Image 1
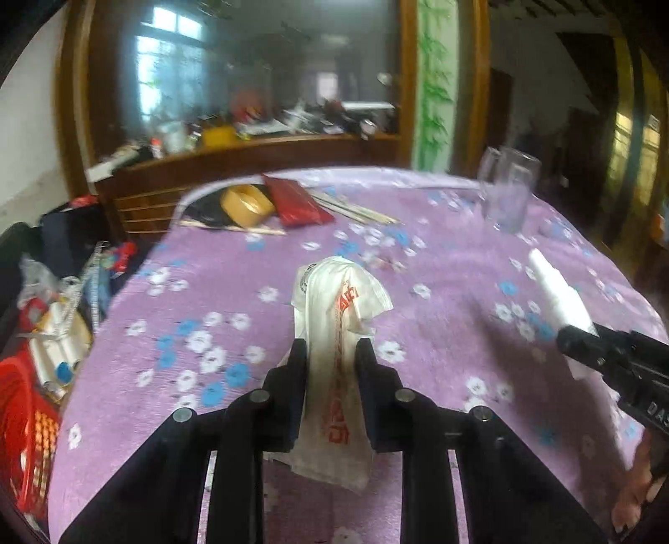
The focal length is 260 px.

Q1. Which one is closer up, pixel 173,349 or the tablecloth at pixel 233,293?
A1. pixel 173,349

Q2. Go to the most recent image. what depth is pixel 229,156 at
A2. 25.7 inches

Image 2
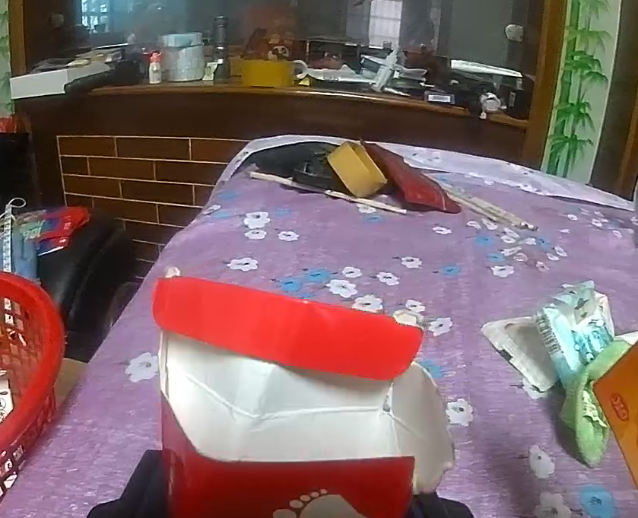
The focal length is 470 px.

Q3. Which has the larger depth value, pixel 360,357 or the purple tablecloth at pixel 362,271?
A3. the purple tablecloth at pixel 362,271

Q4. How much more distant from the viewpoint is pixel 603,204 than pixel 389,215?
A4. 7.6 inches

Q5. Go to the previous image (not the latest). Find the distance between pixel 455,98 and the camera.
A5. 27.2 inches

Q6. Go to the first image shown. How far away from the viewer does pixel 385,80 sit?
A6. 26.2 inches

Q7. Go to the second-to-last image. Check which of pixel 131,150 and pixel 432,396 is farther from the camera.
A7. pixel 131,150

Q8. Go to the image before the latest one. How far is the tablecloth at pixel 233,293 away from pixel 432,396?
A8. 8.5 inches

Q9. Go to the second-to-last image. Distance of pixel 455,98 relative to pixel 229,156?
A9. 32.1 inches

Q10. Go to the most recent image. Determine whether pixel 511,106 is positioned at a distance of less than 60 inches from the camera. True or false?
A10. true

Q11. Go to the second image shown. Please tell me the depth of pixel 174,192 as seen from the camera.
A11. 39.8 inches

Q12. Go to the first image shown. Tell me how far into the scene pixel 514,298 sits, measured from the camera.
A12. 10.1 inches

